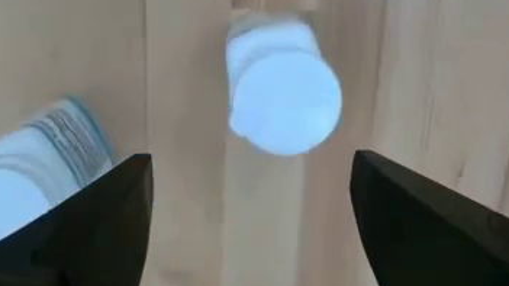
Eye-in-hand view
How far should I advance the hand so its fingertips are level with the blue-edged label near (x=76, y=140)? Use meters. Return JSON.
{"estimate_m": 0.106}
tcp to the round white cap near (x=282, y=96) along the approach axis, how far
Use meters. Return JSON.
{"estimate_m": 0.059}
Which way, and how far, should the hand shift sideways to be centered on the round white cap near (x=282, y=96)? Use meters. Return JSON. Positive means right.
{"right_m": 0.015}
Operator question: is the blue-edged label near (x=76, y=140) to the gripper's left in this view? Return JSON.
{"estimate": true}
